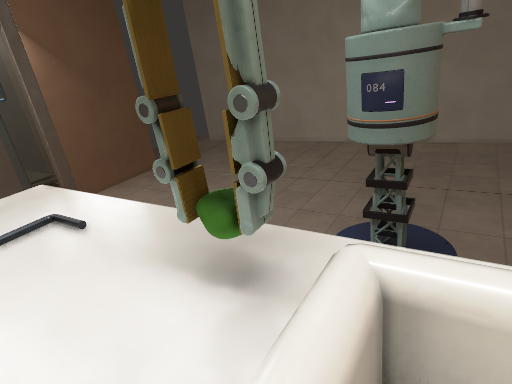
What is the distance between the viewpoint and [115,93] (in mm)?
3496

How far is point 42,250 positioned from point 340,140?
383.9 cm

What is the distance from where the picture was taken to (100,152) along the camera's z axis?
3418 mm

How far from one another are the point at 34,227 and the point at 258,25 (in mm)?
442

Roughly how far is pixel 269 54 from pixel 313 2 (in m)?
0.765

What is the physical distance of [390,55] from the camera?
0.934 m

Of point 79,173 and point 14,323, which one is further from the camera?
point 79,173

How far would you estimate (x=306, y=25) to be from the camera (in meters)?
3.632

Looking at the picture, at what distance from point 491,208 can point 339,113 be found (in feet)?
7.010

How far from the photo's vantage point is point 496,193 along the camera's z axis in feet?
7.161

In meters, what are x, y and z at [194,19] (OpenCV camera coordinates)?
(-0.837, -2.348, 4.391)

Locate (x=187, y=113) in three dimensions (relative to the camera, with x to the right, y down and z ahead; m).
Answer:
(-0.056, -0.064, 0.262)

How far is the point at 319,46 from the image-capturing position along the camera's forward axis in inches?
143.52

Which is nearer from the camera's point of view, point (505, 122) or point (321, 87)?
point (505, 122)

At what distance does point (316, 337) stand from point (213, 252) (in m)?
0.239

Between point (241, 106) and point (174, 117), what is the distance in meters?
0.076

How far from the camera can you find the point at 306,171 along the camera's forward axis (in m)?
3.125

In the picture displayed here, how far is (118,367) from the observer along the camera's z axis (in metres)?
0.221

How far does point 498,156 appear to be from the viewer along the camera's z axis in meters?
2.783

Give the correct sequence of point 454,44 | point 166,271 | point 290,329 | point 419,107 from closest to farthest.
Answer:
point 290,329
point 166,271
point 419,107
point 454,44

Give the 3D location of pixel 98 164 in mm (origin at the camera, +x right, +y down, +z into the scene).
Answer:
(-1666, -291, 3412)

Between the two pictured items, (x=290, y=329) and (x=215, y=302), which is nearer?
(x=290, y=329)

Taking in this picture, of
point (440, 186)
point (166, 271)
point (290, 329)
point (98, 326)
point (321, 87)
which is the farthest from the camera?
point (321, 87)
